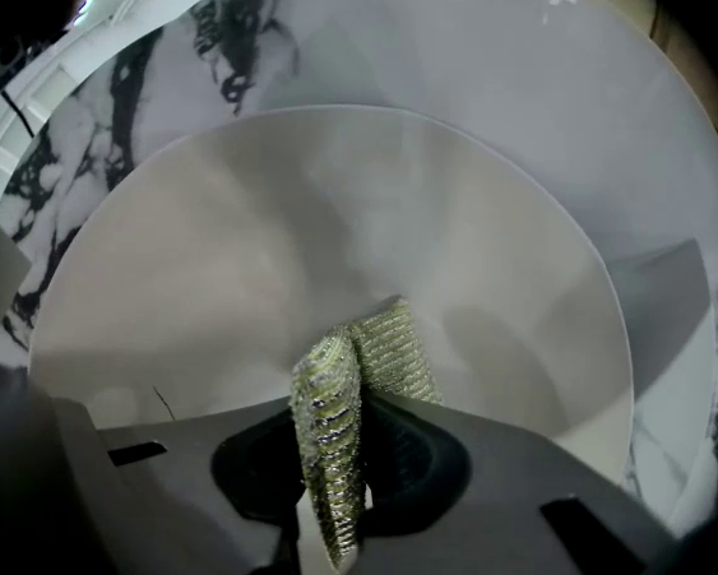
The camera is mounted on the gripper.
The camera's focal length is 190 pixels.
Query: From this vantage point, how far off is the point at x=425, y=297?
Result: Around 4.5 inches.
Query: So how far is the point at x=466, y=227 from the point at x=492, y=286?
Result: It comes to 1.6 inches.
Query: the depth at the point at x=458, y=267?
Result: Depth: 4.4 inches.
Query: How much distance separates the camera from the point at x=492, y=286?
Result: About 4.3 inches from the camera.
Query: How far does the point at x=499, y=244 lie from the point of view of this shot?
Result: It's about 4.1 inches away.
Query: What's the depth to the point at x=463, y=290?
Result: Depth: 4.4 inches.
